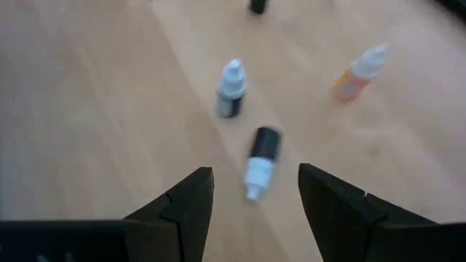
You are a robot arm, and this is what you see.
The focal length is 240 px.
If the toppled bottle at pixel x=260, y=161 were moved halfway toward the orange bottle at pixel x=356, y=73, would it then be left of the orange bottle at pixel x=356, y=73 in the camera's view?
yes
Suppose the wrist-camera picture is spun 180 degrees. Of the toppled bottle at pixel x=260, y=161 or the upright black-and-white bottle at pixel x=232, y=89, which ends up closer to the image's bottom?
the upright black-and-white bottle
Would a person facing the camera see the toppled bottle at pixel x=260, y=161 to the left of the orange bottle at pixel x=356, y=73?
no
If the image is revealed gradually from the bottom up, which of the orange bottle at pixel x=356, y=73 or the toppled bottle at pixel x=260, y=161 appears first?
the toppled bottle
